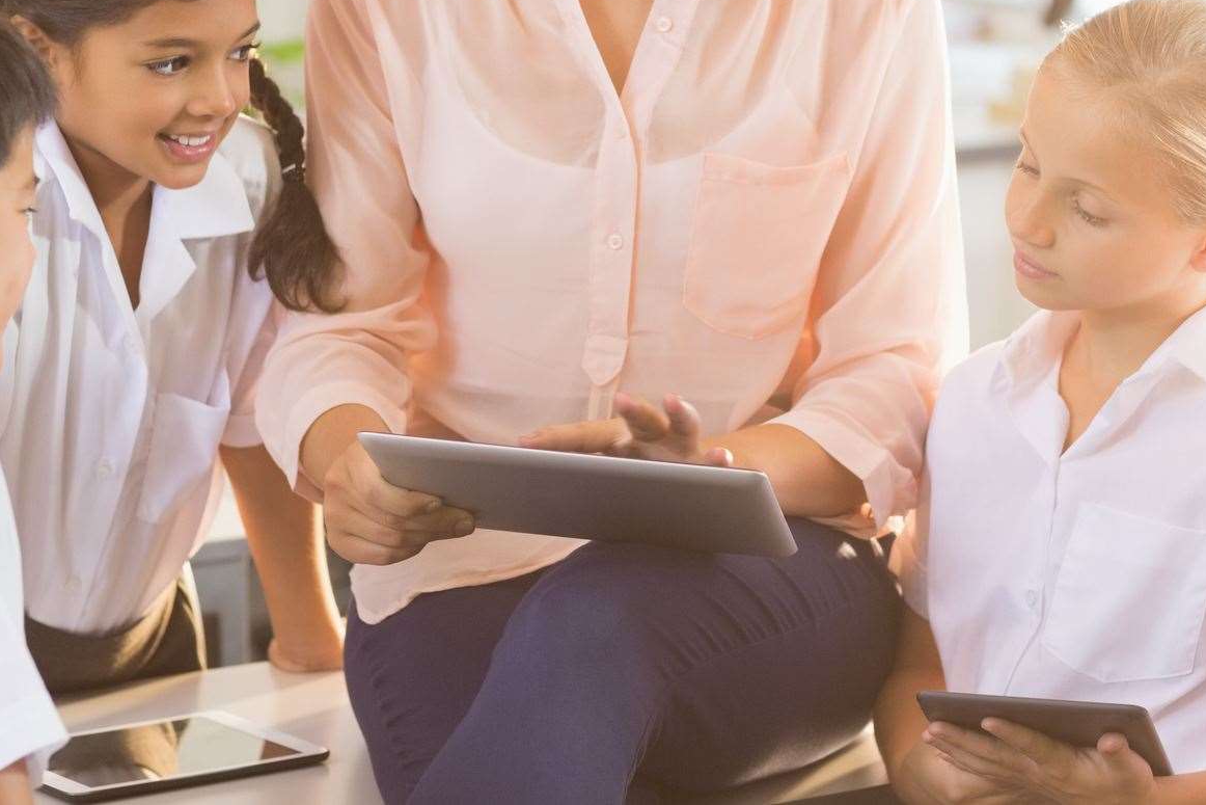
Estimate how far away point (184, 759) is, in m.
3.000
